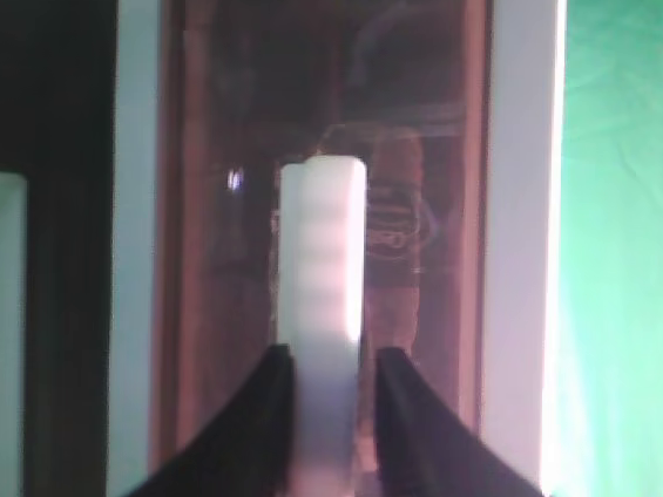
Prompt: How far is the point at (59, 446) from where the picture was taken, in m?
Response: ~0.150 m

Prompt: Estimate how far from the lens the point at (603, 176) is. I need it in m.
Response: ~0.328 m

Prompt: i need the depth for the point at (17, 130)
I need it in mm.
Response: ~148 mm

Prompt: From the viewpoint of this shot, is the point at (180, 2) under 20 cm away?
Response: Yes

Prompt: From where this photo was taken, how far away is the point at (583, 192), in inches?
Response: ~13.0 in

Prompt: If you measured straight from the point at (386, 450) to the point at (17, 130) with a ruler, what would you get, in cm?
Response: ~12.0 cm

